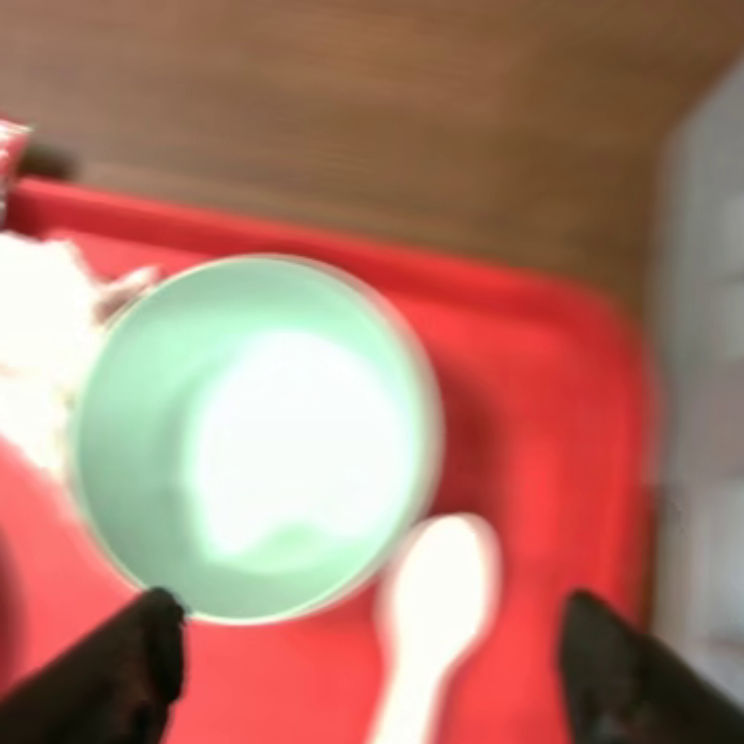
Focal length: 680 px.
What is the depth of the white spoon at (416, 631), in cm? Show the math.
Real size: about 3.6 cm
Edge pixels: (381, 628), (478, 638)
Size in the image = sqrt((478 - 381)^2 + (638 - 628)^2) = 98 px
Depth = focal length * real size / size in the image = 680 * 3.6 / 98 = 25.0 cm
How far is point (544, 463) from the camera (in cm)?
26.2
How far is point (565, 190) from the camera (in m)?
0.29
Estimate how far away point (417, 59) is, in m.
0.30
